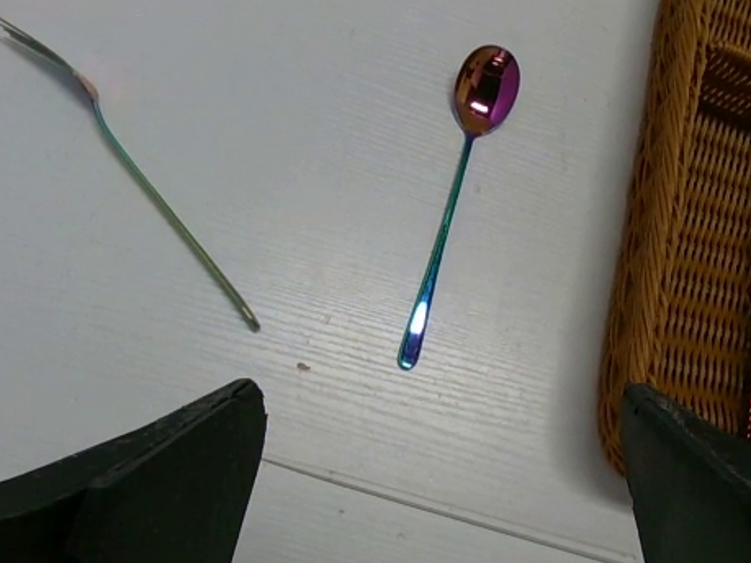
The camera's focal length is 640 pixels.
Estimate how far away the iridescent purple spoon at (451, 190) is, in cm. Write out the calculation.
True size ≈ 20.2 cm
Endpoints: (397, 355), (500, 47)
Size in pixels = √((500 - 397)² + (355 - 47)²) = 325 px
Distance from the camera = focal length × true size / size in pixels = 640 × 20.2 / 325 = 39.8 cm
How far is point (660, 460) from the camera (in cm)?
11.8
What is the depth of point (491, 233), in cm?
39.8
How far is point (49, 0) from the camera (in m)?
0.361
